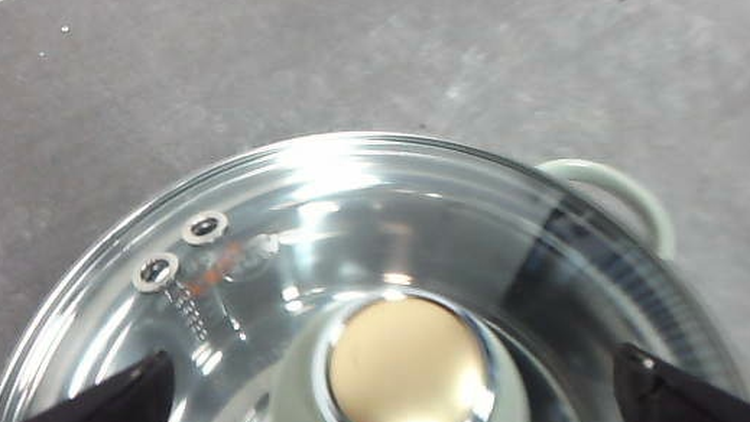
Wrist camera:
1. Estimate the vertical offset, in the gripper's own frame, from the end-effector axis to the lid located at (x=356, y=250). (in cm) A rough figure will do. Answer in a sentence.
The TCP, moving up or down in the tool frame to center on the lid located at (x=356, y=250), needs to go 4 cm down.
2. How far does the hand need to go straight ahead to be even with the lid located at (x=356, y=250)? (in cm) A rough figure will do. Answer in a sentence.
The axial distance from the jaws to the lid located at (x=356, y=250) is 15 cm.
